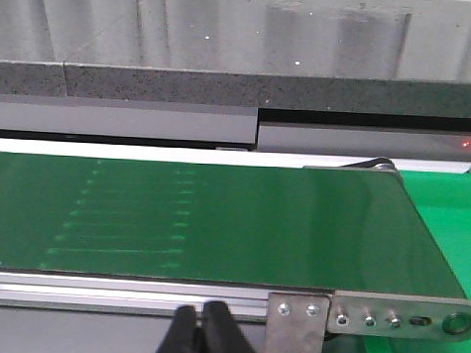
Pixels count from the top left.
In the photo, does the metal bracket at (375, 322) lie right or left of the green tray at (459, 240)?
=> left
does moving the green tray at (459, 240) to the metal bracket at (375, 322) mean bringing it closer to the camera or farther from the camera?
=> closer
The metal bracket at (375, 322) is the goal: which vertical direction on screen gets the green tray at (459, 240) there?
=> down
